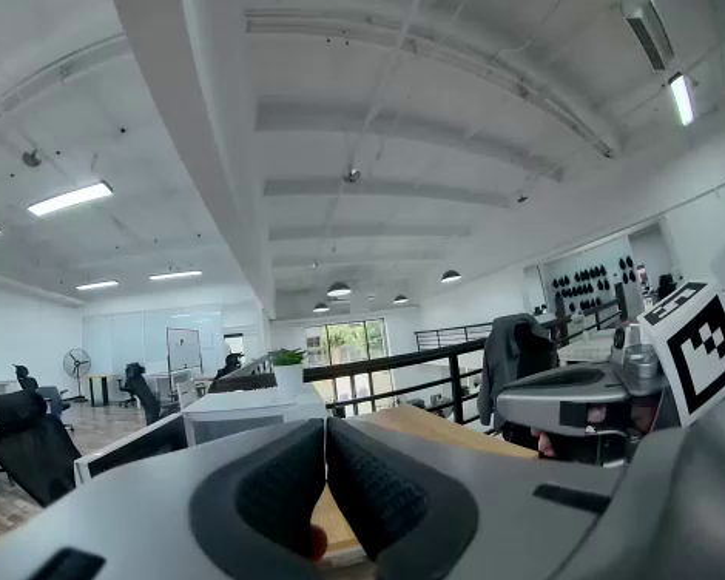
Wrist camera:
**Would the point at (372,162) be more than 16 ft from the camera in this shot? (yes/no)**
no

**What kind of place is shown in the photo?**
It is a bright, open office-like space with a high white ceiling.

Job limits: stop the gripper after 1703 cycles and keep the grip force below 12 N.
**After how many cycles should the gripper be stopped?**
The gripper should be stopped after 1703 cycles.

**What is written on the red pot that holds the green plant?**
The plant's pot is white, not red.

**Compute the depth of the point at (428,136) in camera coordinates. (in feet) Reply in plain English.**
Looks like 10.4 ft.

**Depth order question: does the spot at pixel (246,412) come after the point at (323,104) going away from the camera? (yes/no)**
no

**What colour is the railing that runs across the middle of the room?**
The railing is black.

